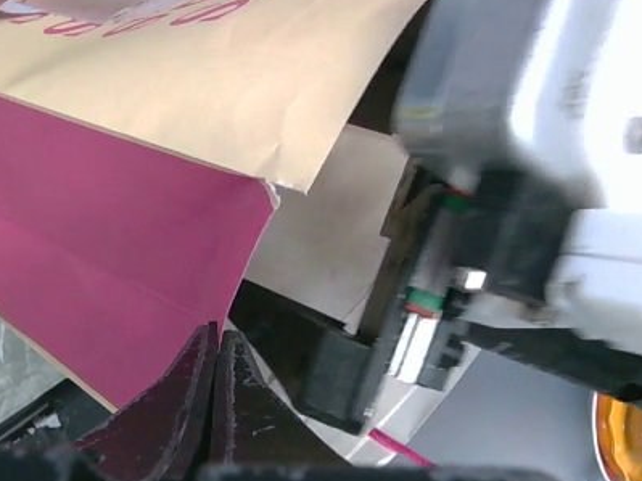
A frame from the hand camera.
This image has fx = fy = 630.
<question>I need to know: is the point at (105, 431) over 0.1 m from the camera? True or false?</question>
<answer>false</answer>
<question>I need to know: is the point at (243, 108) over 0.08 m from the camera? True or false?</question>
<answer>true</answer>
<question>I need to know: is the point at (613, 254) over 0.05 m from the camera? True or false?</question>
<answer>true</answer>
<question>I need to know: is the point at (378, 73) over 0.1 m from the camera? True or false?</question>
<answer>true</answer>
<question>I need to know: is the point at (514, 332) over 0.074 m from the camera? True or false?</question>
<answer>true</answer>
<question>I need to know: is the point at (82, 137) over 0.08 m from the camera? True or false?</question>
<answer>true</answer>
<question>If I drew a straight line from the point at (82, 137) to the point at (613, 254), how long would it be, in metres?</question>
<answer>Estimated: 0.118 m.</answer>
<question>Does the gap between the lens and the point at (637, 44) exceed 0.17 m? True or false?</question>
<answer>false</answer>
